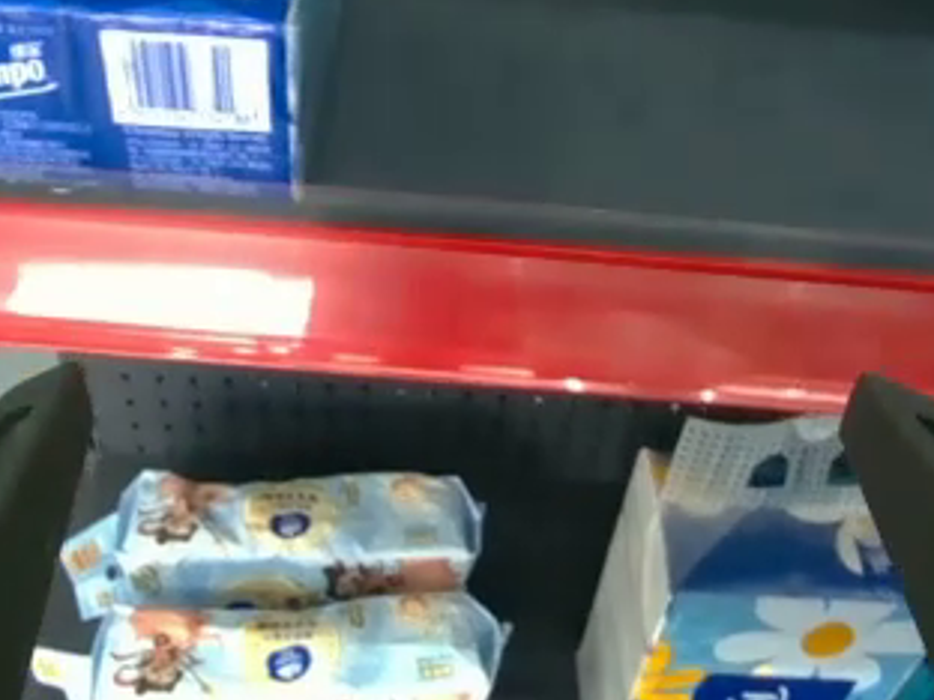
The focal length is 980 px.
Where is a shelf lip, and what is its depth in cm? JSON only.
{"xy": [199, 285], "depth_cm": 25.8}
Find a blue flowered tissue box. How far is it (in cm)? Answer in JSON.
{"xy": [749, 644], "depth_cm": 47.4}
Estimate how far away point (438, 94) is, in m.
0.30
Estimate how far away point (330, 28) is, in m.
0.29
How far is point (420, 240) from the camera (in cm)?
25.7
